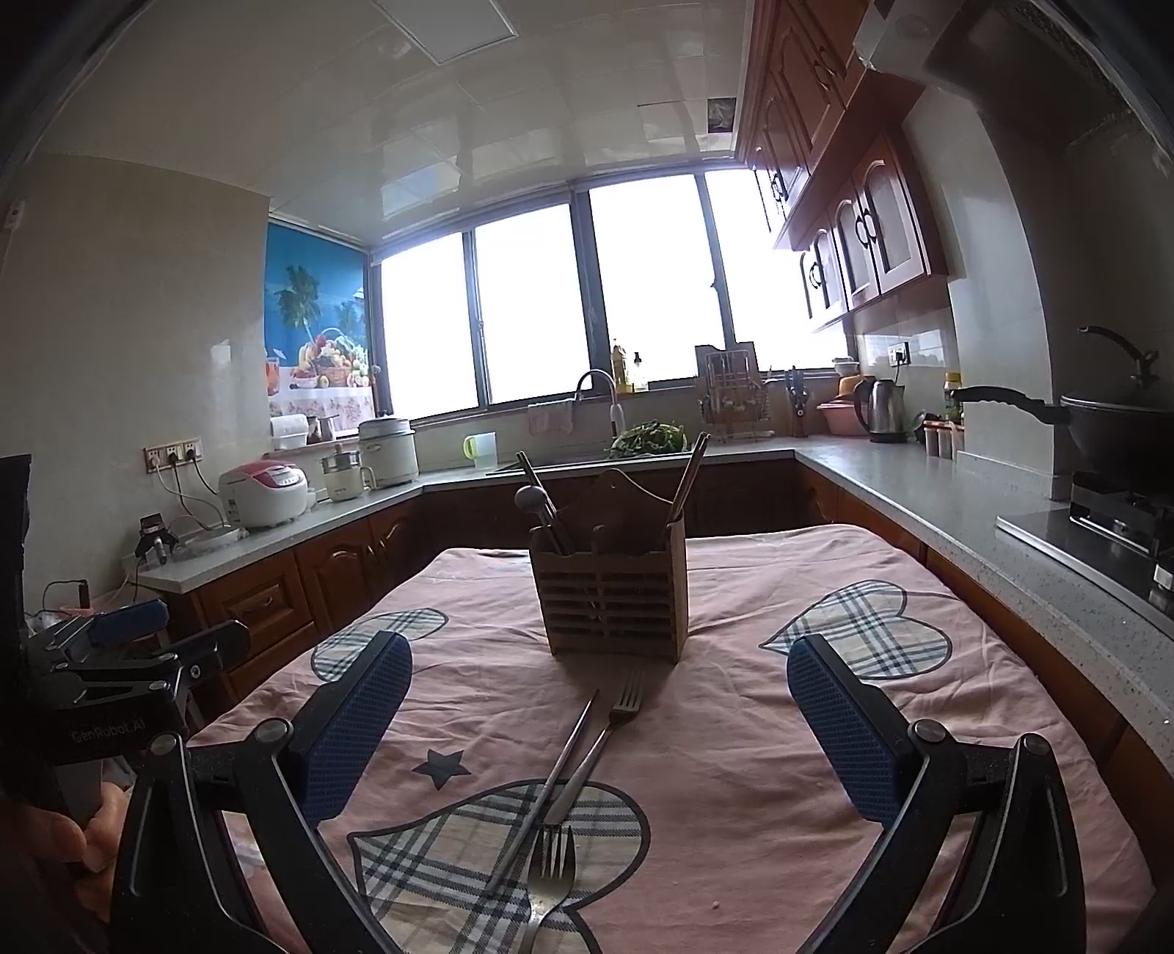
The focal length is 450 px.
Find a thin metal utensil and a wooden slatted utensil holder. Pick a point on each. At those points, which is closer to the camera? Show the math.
Thin metal utensil: at (577, 733), depth: about 32.7 cm
Wooden slatted utensil holder: at (617, 594), depth: about 42.8 cm
Depths: 32.7 < 42.8
Closer to the camera: thin metal utensil
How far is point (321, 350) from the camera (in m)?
1.96
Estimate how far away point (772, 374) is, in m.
1.90
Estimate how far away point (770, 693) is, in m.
0.34
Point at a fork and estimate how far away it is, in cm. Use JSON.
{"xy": [552, 862], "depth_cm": 20.5}
